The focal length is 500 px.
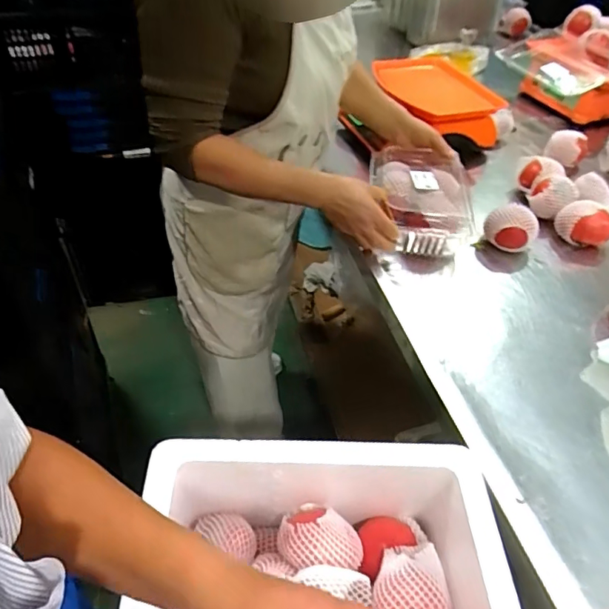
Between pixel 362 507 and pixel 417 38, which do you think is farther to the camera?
pixel 417 38

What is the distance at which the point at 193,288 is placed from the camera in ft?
3.29

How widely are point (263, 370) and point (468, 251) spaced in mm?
540

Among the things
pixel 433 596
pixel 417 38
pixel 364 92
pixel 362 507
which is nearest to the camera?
pixel 433 596

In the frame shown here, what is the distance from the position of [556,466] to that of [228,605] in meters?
0.45

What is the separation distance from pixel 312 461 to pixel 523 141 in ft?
3.22

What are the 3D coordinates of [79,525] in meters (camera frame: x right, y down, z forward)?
(-0.146, 0.143, 0.324)

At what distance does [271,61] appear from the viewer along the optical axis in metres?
0.71

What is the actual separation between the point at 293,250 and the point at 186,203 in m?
0.26

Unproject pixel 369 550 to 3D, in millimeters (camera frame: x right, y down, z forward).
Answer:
(76, 288, 587)

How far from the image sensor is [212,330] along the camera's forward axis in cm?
107.2

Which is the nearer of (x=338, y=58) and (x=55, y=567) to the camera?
(x=55, y=567)

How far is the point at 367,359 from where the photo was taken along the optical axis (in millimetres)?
1346

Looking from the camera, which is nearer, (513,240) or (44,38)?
(513,240)

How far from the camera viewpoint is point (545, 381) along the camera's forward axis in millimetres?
666

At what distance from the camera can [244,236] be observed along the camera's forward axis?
896 millimetres

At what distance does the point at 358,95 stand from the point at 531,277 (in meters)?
0.46

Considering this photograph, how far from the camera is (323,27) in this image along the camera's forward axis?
668 mm

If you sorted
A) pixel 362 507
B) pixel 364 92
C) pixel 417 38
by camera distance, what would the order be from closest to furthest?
pixel 362 507
pixel 364 92
pixel 417 38

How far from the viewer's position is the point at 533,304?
798mm

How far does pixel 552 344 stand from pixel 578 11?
3.102 feet

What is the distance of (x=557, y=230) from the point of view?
3.014ft

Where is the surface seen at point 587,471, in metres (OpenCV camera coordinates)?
(0.332, 0.196, 0.587)
